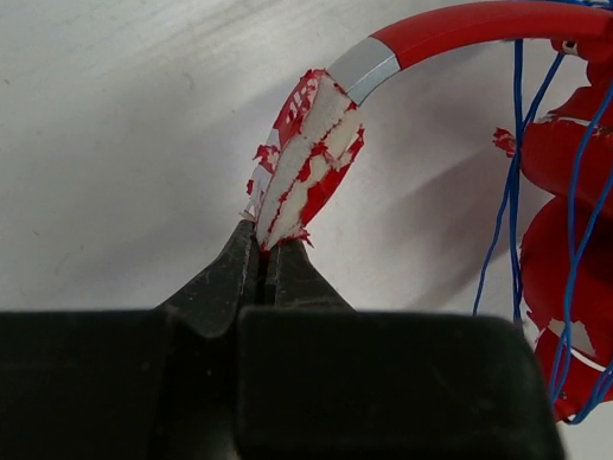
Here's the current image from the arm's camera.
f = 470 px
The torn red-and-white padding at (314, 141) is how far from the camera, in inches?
It's roughly 4.4 in from the lens.
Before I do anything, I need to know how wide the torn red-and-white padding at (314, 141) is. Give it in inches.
It's about 0.8 in across.
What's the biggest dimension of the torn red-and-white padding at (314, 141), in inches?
I'd guess 1.8 in.
